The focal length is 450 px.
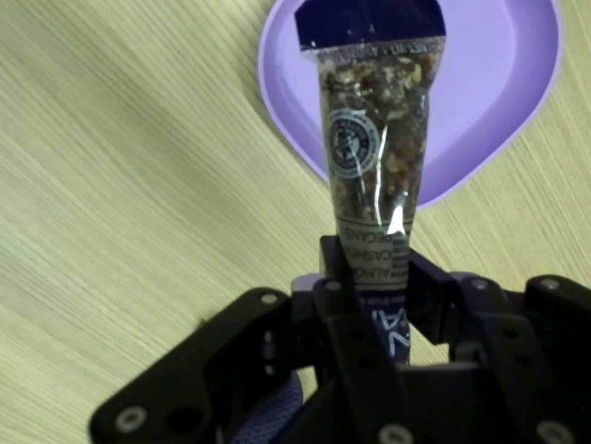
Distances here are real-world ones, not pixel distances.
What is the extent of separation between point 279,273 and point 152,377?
279mm

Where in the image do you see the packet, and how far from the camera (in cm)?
(377, 147), 13.2 cm

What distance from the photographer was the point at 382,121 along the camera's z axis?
0.423 ft

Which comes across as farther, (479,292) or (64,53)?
(64,53)

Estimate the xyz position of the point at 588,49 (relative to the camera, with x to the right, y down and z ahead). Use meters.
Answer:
(0.219, -0.129, 0.341)

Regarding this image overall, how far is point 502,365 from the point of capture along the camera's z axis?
8.7 centimetres

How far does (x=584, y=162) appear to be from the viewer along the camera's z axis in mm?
385

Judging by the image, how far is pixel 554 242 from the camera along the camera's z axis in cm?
41.9

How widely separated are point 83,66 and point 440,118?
25.0 cm

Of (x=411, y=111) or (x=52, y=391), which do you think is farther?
(x=52, y=391)

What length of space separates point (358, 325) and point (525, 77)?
0.301m

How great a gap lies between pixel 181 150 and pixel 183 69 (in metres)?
0.053

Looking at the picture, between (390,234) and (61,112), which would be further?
(61,112)

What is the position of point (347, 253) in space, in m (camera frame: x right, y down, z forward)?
(0.017, 0.010, 0.147)

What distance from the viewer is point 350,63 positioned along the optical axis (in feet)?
0.407

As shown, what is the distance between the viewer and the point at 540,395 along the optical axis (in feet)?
0.258

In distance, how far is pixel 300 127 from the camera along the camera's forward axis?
313 mm

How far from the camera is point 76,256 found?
1.060 feet

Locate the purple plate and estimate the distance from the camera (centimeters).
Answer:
[476,123], 34.6 centimeters
